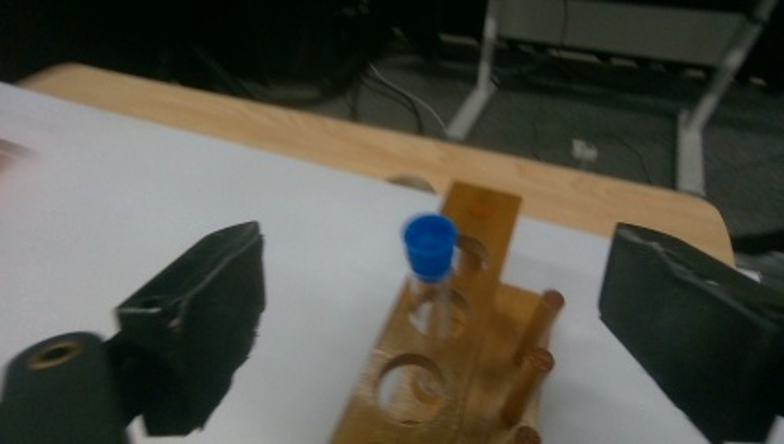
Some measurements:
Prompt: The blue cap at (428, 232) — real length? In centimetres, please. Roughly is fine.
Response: 2

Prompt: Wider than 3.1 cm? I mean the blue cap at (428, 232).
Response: no

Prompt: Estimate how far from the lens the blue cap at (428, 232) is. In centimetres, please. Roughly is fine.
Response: 12

